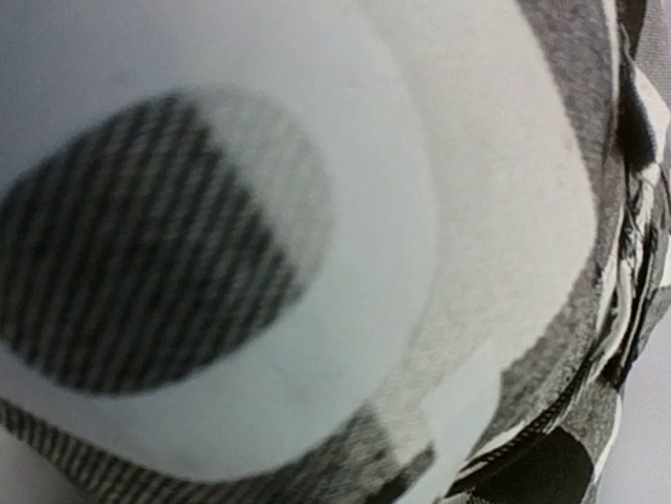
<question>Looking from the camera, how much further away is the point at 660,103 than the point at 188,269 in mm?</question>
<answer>62</answer>
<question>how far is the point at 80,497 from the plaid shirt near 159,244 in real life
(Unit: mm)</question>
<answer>57</answer>
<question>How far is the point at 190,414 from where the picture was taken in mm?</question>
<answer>50</answer>
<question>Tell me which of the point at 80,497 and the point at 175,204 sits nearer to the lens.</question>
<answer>point at 175,204</answer>
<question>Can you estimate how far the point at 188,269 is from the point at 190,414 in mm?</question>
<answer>17</answer>
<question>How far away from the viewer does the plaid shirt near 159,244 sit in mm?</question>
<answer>44</answer>
